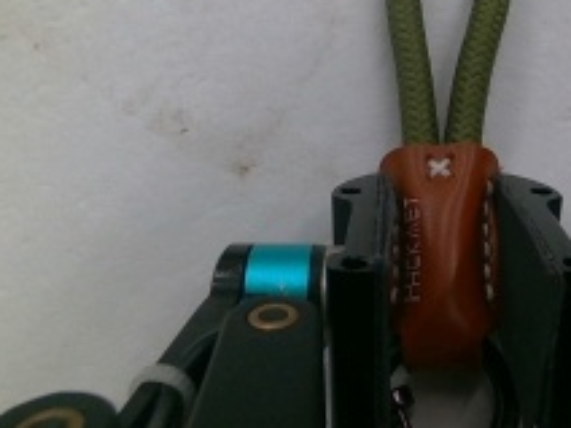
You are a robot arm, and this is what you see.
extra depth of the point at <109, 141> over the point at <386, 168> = 3.1 centimetres
